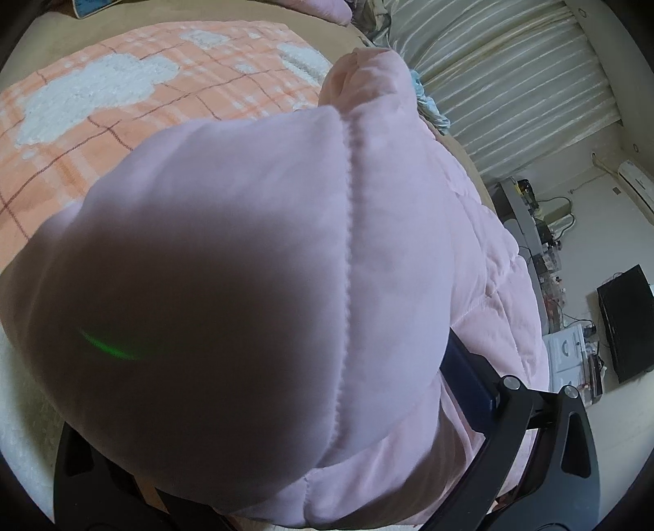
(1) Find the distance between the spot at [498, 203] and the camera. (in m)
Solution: 2.272 m.
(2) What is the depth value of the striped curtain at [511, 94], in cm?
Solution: 150.2 cm.
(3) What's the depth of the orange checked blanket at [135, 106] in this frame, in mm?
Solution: 109 mm.
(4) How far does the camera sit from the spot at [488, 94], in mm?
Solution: 1621 mm.
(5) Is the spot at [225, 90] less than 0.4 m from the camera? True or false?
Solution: True.
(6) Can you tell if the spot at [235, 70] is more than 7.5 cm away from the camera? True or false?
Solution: True.
